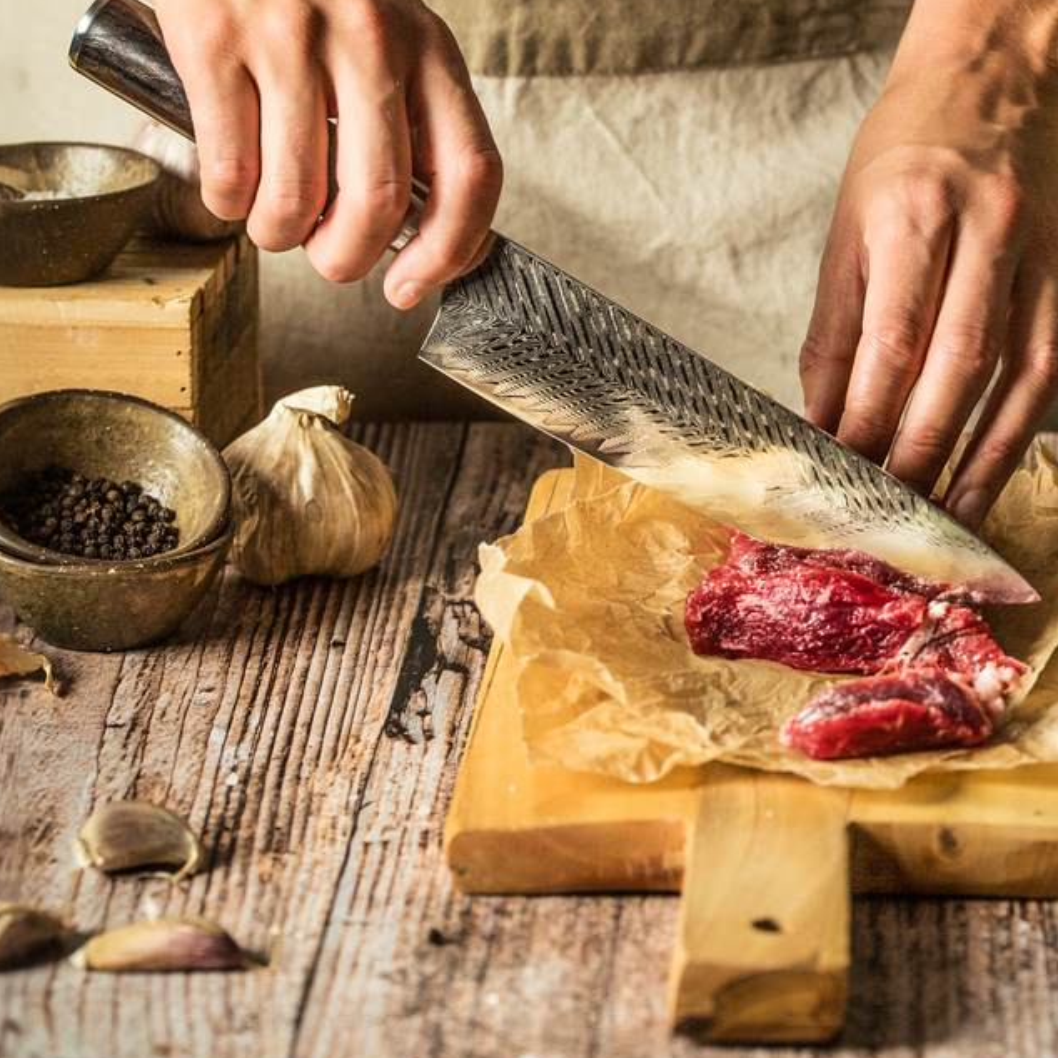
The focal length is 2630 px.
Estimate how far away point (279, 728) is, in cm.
77.8
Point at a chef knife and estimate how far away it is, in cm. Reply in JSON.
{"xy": [619, 381], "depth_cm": 79.3}
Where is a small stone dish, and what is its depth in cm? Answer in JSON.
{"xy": [117, 458], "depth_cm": 82.8}
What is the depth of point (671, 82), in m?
1.021
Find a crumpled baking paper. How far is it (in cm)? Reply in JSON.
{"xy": [738, 710], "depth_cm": 76.0}
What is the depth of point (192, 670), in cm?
80.5
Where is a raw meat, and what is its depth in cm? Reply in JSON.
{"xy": [860, 639], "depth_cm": 78.2}
